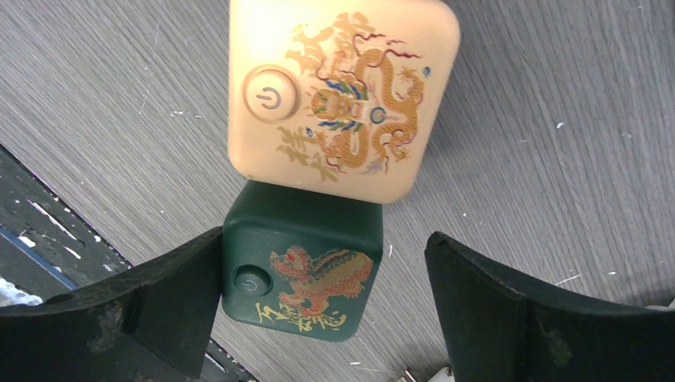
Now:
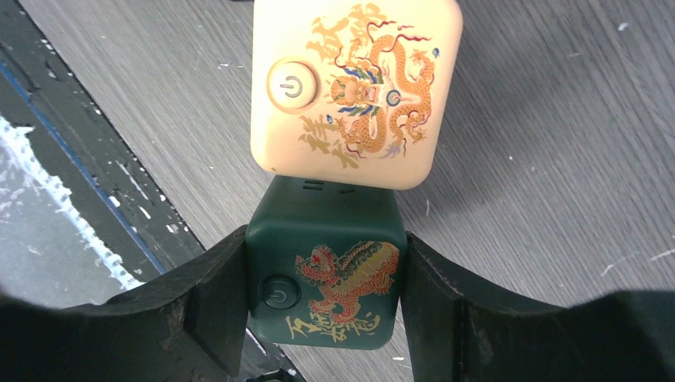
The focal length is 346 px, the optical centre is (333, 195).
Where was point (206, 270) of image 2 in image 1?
on the gripper
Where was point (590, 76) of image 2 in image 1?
[532, 158]
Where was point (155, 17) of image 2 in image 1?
[81, 50]
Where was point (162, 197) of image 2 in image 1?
[97, 238]
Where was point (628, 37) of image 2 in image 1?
[562, 133]
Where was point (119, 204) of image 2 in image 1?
[33, 245]
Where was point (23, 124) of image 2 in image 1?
out of view
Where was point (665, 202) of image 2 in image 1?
[569, 248]
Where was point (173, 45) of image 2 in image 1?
[109, 84]
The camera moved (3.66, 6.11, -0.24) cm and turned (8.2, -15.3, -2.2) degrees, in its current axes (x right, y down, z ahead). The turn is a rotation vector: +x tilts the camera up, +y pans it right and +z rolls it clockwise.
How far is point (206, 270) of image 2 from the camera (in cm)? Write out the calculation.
Match in image 1: it moves with the camera, so can't triangulate
Depth: about 9.7 cm
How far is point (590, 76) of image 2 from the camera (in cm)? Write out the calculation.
Match in image 1: (532, 158)
Lens distortion: small
Without the rotation = (532, 158) rotated by (-8.2, 15.3, 2.2) degrees = (681, 217)
Shift in y = 217 - 76 = 141 px
Pixels from centre = 217 - 195 = 22 px
Depth = (focal length * move down - pixels from centre * move ahead) / shift = (346 * 6.11 - 22 * (-0.24)) / 141 = (2114.06 - (-5.28)) / 141 = 2119.34 / 141 = 15.0 cm
